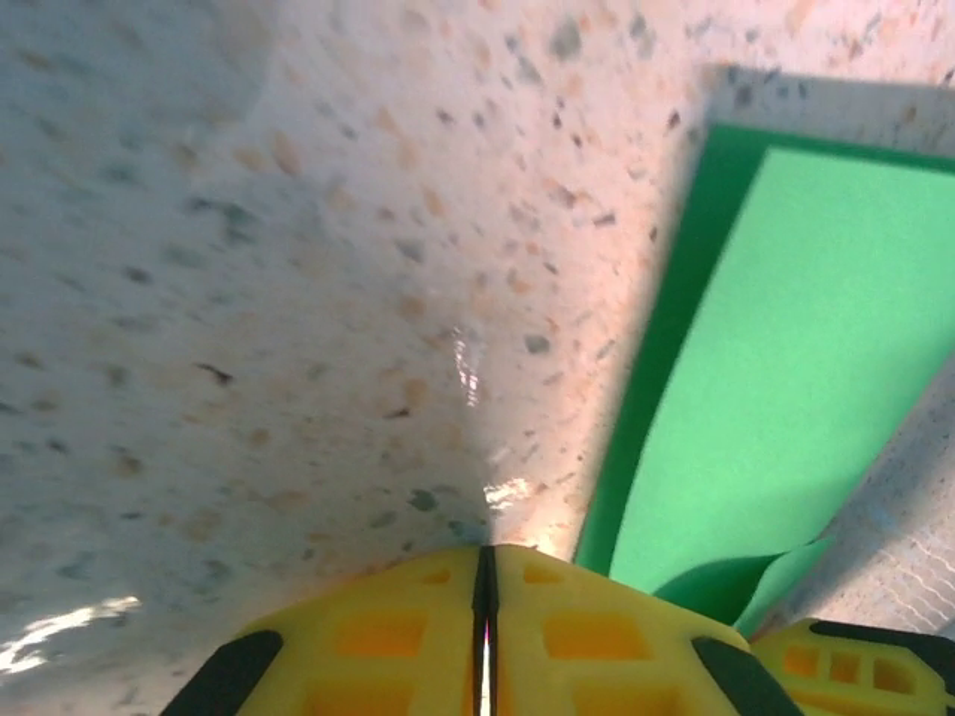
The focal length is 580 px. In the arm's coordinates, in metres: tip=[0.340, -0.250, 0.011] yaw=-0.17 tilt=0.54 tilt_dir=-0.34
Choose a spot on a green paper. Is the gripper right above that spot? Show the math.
Green paper: pixel (821, 334)
Spot straight below the gripper: (480, 564)
Offset right in the picture: about 0.062 m
Offset up in the picture: about 0.029 m
Picture right, in the arm's axes = (cos(yaw), sin(yaw)) = (cos(-0.17), sin(-0.17)) = (0.986, -0.169)
Picture up, in the arm's axes = (-sin(yaw), cos(yaw)) = (0.169, 0.986)
Move = offset right * picture right + offset up * picture up = 0.062 * (0.986, -0.169) + 0.029 * (0.169, 0.986) = (0.066, 0.018) m
Goal = tip + move = (0.340, -0.250) + (0.066, 0.018) = (0.406, -0.232) m
Length of the move = sqrt(0.066^2 + 0.018^2) = 0.068 m
Lined up (within 0.02 m)? 0.068 >= 0.02, so no
